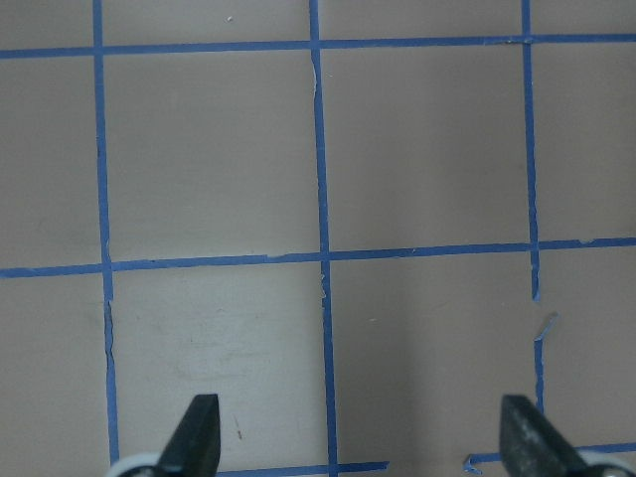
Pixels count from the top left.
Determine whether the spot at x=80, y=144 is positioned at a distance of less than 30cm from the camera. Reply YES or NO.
NO.

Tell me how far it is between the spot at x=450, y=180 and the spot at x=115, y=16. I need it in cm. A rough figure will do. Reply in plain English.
~41cm

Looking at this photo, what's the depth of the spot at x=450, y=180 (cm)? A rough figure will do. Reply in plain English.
52cm or so.

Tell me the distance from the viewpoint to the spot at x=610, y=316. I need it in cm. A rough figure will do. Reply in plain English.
Roughly 53cm.

